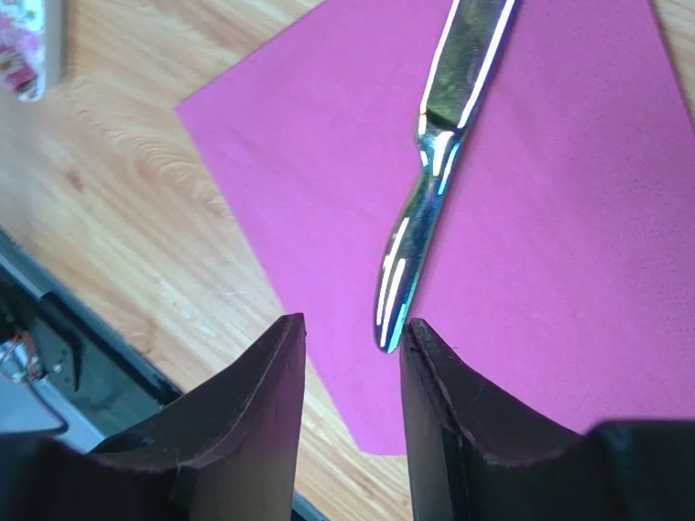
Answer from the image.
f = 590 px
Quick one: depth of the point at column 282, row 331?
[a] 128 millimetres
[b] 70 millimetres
[a]
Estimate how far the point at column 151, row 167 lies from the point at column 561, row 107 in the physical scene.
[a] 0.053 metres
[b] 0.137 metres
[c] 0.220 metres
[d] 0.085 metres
[c]
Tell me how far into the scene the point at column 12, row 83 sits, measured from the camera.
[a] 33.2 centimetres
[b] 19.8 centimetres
[a]
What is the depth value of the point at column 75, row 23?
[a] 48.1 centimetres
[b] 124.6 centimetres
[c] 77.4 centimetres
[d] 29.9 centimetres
[d]
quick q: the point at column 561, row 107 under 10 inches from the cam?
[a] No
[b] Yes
[b]
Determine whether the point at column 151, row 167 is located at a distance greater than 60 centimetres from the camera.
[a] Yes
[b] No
[b]
